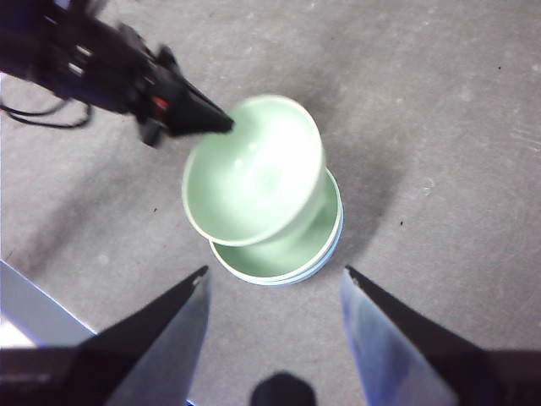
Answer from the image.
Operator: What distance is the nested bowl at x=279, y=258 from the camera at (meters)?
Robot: 0.379 meters
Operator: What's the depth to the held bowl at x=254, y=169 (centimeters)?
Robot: 36.9 centimeters
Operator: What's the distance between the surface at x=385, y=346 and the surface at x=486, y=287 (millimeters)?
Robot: 313 millimeters
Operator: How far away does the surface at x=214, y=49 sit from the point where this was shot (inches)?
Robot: 24.5 inches
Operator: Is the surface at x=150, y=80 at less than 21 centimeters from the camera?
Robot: nope
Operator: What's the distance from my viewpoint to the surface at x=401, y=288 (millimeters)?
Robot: 374 millimeters
